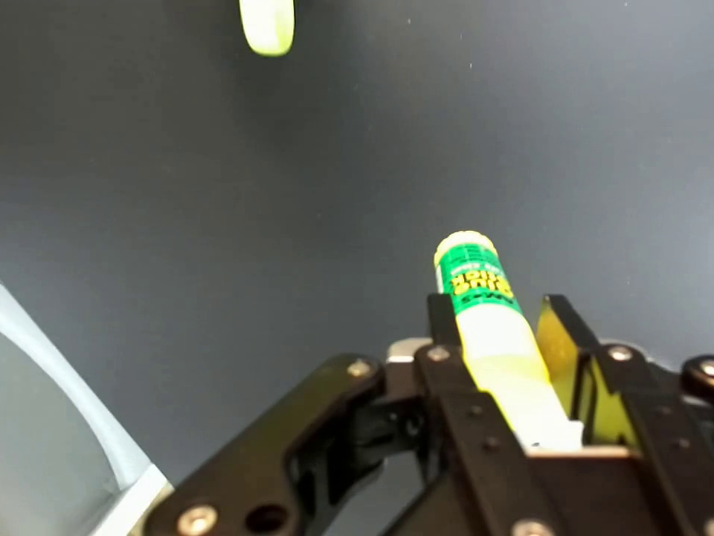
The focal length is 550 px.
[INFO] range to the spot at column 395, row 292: 16.9 inches
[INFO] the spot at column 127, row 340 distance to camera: 18.1 inches
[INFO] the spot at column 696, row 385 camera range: 4.4 inches
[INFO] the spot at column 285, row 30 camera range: 13.3 inches
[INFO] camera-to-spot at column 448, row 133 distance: 15.2 inches
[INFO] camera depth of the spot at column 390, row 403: 4.6 inches
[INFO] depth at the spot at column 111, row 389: 18.8 inches
